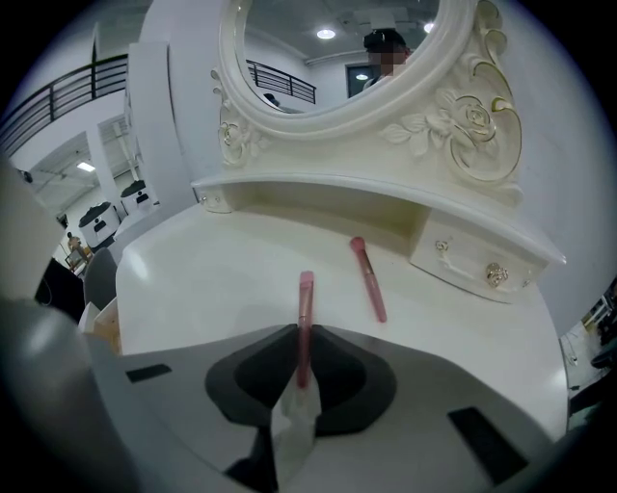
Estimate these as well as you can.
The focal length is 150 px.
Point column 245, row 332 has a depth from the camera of 11.2 cm.
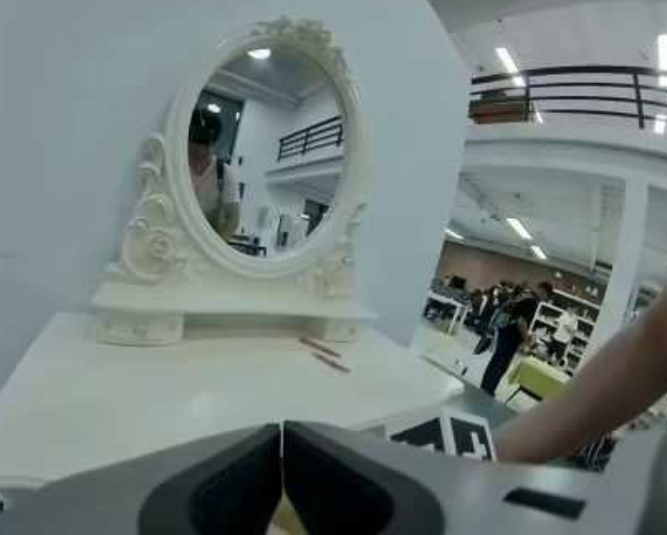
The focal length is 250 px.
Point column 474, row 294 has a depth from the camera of 522.3 cm.
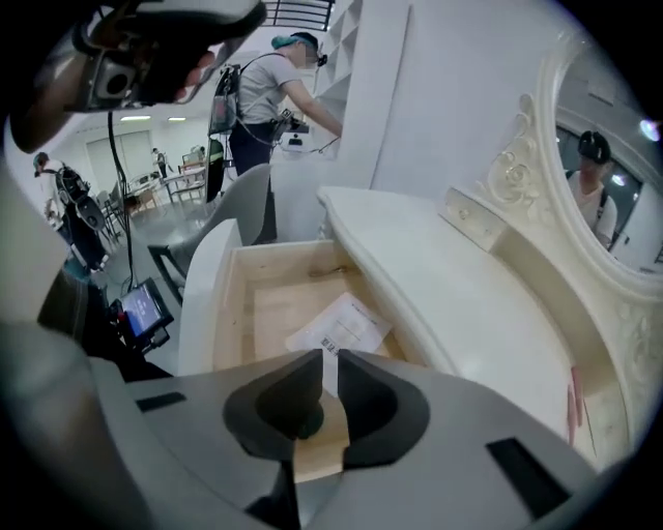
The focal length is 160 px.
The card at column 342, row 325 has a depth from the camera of 25.6 cm.
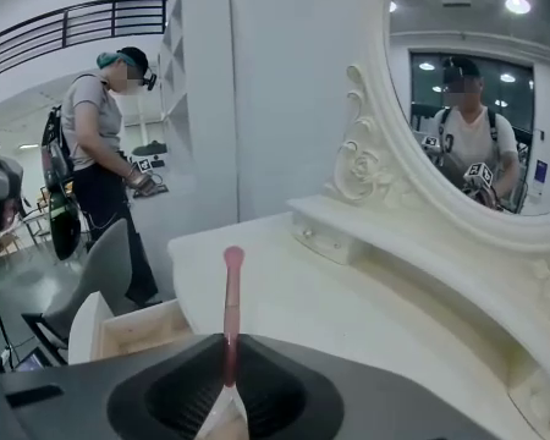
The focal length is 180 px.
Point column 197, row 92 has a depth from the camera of 76.6 cm.
